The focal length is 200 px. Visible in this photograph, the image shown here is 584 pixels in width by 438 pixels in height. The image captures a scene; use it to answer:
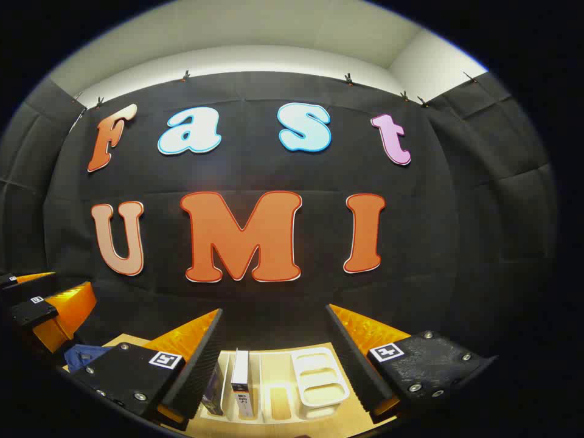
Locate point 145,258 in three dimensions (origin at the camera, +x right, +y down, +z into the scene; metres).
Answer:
(-0.472, 0.148, 0.501)

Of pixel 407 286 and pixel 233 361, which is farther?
pixel 407 286

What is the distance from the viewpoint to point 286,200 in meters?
0.568

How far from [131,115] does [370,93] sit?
1.077m

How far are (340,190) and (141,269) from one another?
2.409 feet

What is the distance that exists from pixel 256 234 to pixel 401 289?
64.1 centimetres

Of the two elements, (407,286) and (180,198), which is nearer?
(180,198)

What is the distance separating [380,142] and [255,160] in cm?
51.0

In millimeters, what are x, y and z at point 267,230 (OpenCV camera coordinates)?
(-70, 36, 558)

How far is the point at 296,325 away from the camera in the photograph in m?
0.616

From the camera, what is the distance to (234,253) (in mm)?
545

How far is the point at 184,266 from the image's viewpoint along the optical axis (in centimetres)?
52.7

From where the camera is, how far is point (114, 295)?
0.460 metres

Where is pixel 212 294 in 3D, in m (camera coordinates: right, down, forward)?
(-0.247, 0.275, 0.548)

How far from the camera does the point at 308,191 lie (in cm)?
59.1

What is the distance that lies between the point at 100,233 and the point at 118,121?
522 millimetres

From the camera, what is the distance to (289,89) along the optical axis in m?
0.630

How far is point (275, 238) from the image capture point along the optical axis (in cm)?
56.4

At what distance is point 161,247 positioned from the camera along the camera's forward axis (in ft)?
1.676

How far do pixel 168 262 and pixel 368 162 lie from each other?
2.592ft
